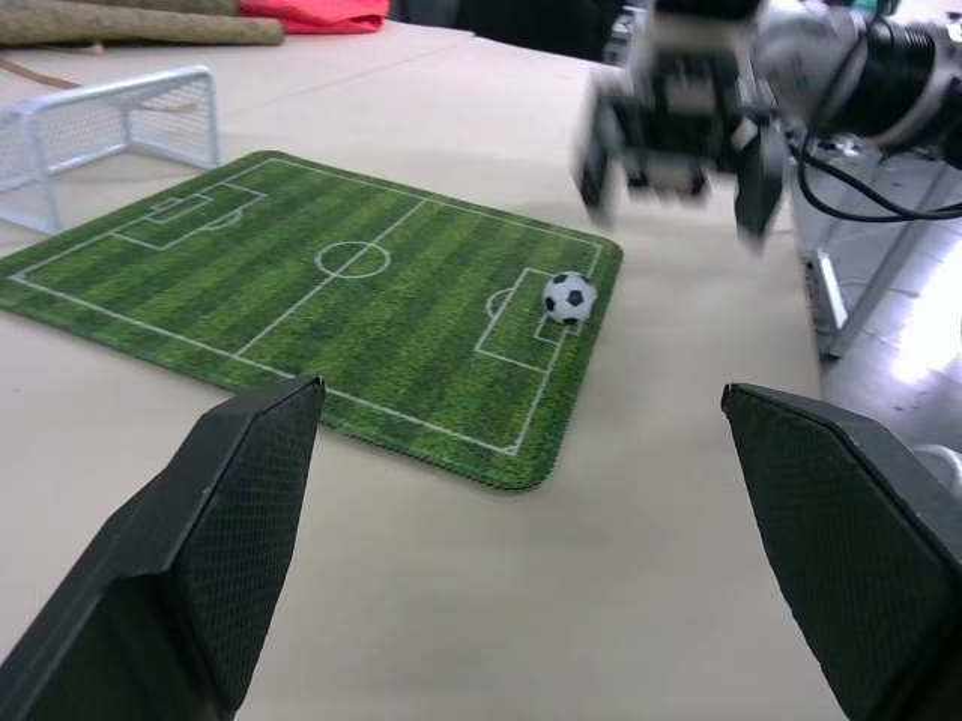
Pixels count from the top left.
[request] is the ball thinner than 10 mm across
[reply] no
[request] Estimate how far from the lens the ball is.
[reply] 244 mm
